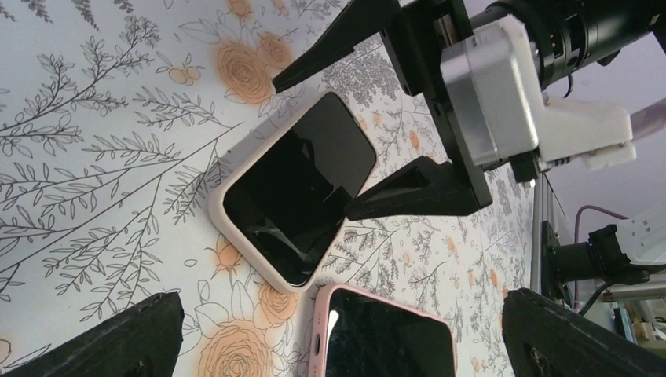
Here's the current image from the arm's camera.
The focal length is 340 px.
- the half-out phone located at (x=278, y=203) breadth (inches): 2.9
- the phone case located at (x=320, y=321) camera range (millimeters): 195
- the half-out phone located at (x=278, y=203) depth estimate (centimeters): 19.7
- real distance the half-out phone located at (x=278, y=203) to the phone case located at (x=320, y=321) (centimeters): 7.2
